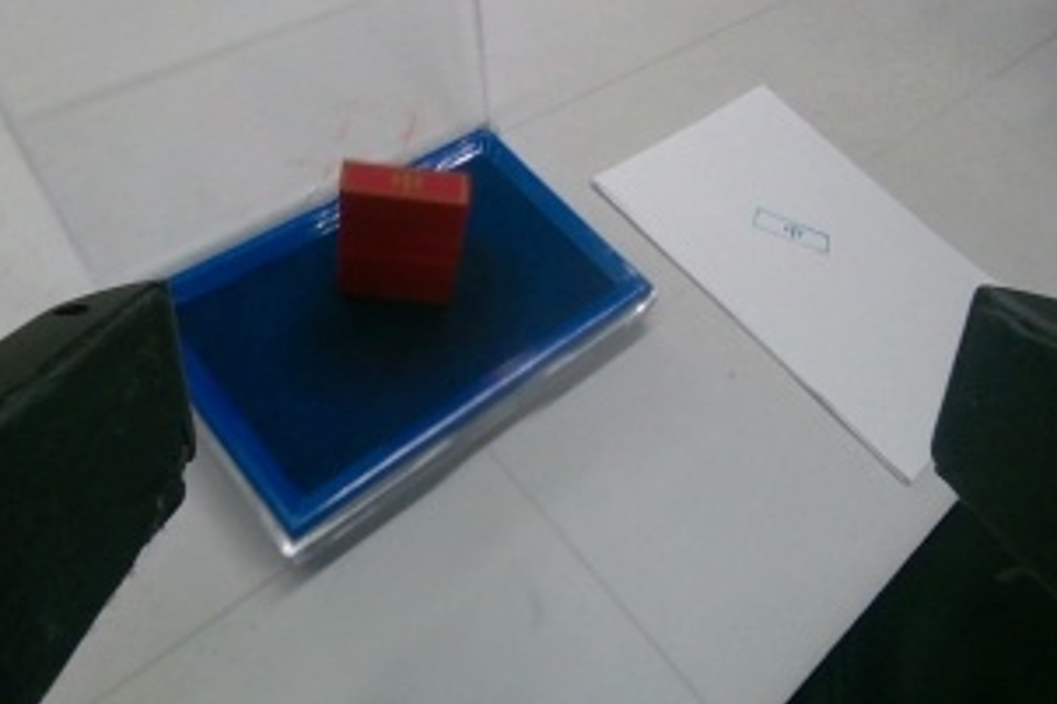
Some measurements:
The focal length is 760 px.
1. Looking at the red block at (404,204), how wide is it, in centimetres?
Measured across, the red block at (404,204) comes to 3.2 cm.
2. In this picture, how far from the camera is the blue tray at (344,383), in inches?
Looking through the camera, the blue tray at (344,383) is about 8.1 in away.
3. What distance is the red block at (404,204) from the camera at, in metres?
In camera coordinates, the red block at (404,204) has a depth of 0.195 m.
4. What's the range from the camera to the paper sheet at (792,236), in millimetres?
The distance between the lens and the paper sheet at (792,236) is 286 mm.
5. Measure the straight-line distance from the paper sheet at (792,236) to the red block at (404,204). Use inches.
Measured point to point, the paper sheet at (792,236) and the red block at (404,204) are 6.4 in apart.
